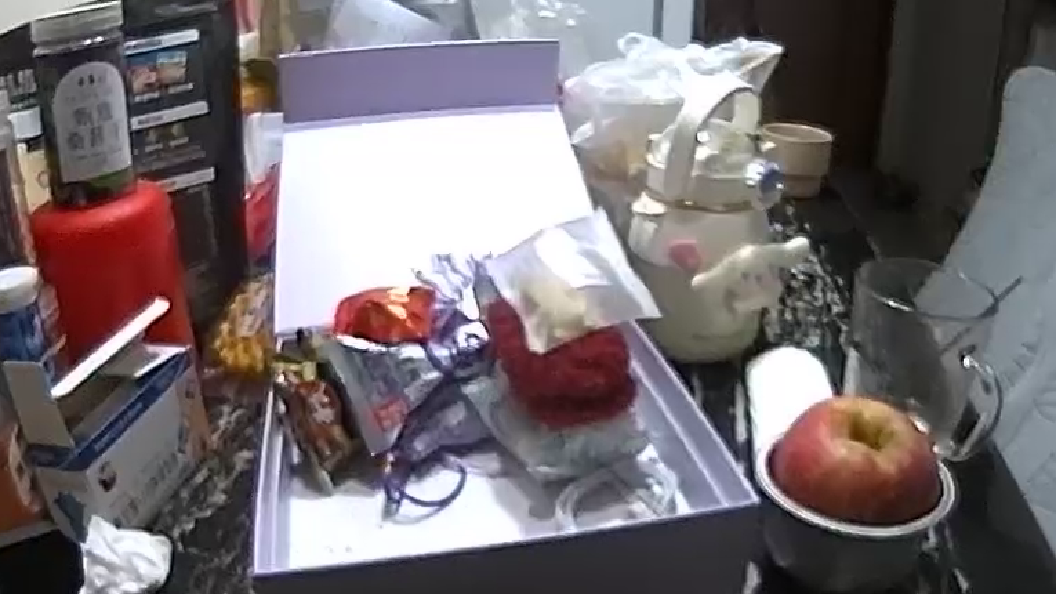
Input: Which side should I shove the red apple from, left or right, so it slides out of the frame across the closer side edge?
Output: Left.
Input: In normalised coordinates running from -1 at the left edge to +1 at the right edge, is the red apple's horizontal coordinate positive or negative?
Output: Positive.
